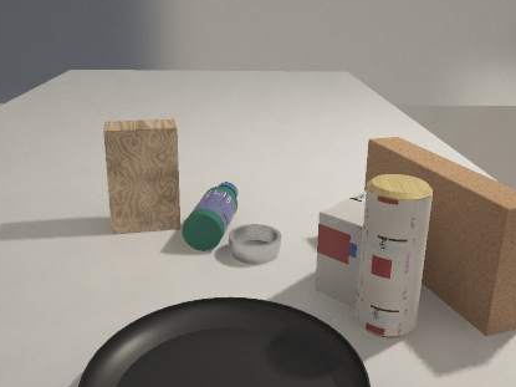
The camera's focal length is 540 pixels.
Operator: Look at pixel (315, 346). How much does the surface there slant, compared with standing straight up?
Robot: 62 degrees
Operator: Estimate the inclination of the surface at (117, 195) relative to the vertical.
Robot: 0 degrees
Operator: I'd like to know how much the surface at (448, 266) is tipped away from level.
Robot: 90 degrees
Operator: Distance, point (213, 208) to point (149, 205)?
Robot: 8 cm
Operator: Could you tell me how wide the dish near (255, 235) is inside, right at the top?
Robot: 5 cm
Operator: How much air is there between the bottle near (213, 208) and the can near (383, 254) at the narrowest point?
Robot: 18 cm
